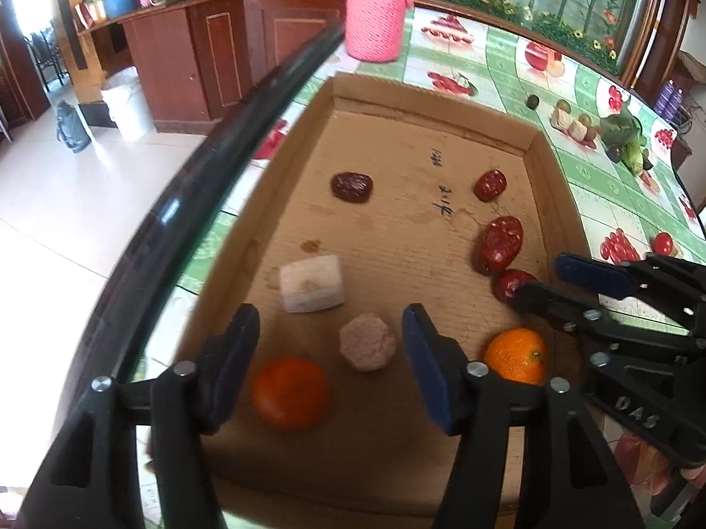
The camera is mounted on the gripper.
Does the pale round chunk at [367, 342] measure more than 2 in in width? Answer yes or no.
No
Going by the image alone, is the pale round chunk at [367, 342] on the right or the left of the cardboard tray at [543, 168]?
Left
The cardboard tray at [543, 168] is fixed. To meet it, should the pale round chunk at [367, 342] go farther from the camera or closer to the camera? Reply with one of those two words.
Farther
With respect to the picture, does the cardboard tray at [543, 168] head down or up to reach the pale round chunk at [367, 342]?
Down
